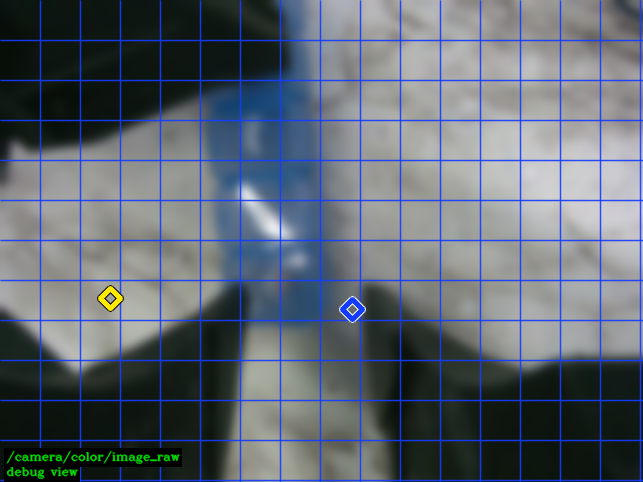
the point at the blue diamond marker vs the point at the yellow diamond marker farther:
The point at the yellow diamond marker.
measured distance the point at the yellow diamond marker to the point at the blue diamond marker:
134 millimeters.
